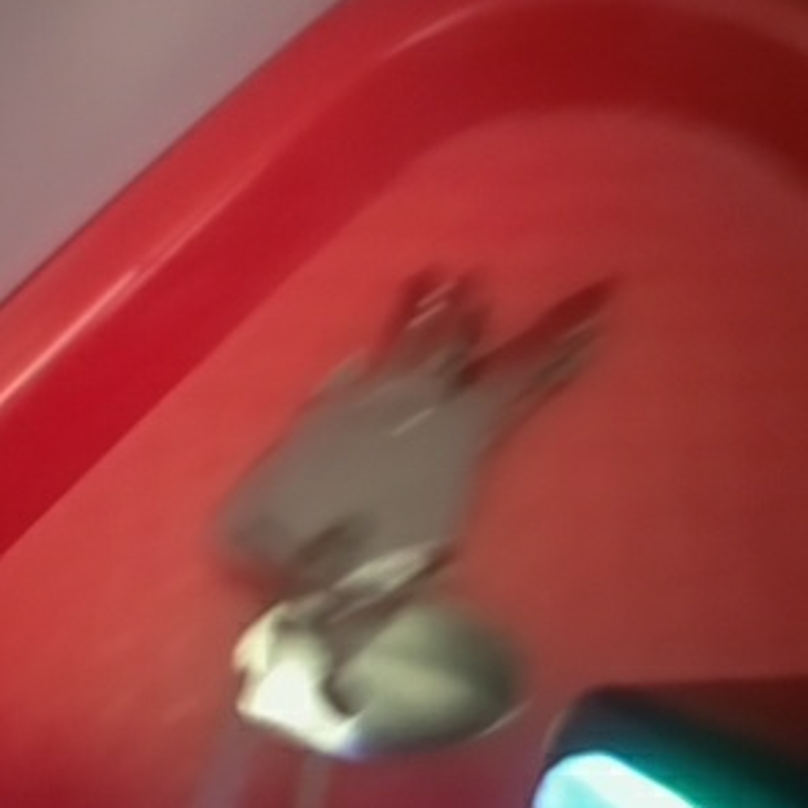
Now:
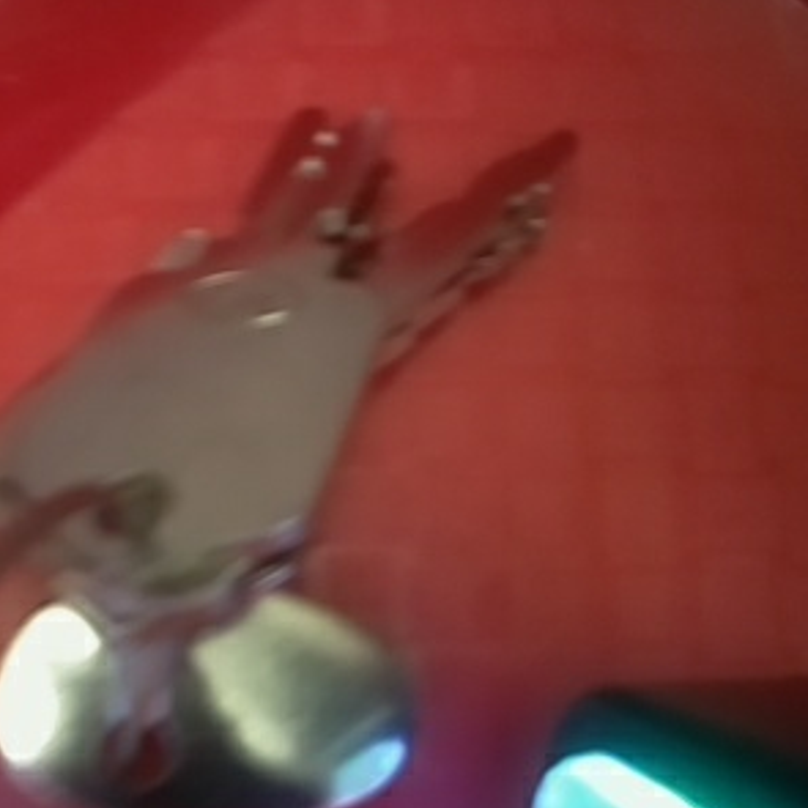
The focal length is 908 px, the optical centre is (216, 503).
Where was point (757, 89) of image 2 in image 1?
[755, 235]
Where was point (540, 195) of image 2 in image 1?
[593, 325]
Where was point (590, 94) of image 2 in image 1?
[625, 249]
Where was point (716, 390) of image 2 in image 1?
[730, 462]
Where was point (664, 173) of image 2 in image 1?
[684, 304]
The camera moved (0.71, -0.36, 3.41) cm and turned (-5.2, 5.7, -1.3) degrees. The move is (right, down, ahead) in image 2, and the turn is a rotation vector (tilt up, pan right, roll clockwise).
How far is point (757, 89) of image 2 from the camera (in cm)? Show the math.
Match in image 1: (755, 235)
Lens distortion: too large to triangulate
Depth by eye ≈ 8.8 cm
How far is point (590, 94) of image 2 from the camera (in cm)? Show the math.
Match in image 1: (625, 249)
Lens distortion: too large to triangulate
Depth by eye ≈ 8.7 cm
